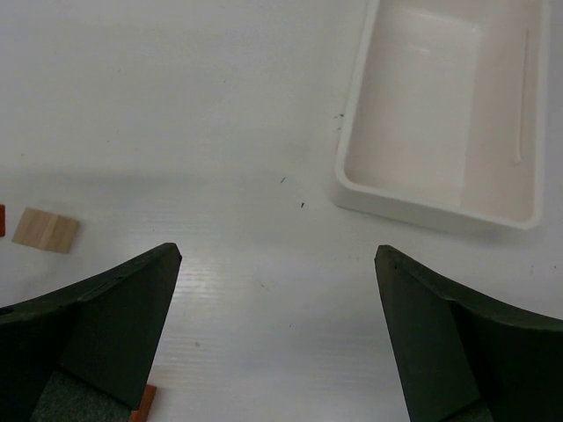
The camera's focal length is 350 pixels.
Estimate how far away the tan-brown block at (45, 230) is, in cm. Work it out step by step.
True size ≈ 3.0 cm
Edge pixels: (41, 249), (50, 212)
Size in the image = √((50 - 41)² + (249 - 212)²) = 38 px
Depth = focal length × true size / size in the image = 350 × 3.0 / 38 = 27.6 cm
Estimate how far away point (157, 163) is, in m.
0.320
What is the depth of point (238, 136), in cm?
33.0
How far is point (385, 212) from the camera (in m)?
0.289
